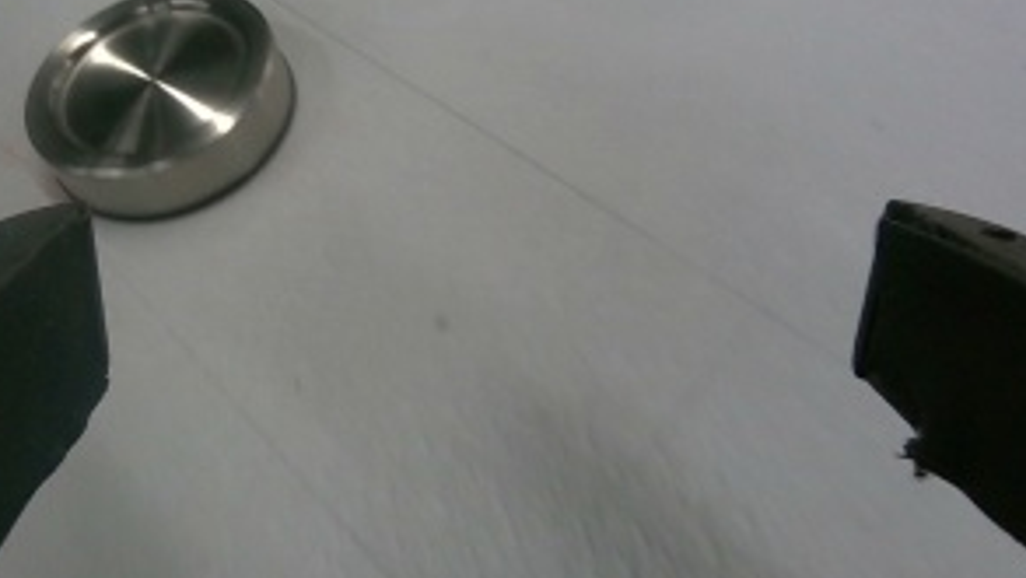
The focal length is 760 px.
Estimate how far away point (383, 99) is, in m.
0.217
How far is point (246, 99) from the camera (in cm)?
19.9
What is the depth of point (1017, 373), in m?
0.070
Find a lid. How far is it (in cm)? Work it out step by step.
Pixel: (159, 103)
Opposite edges: (46, 163), (275, 40)
Size in the image = sqrt((275 - 46)^2 + (163 - 40)^2) = 260 px
Physical size: about 6.8 cm
Depth = focal length * physical size / size in the image = 760 * 6.8 / 260 = 19.9 cm
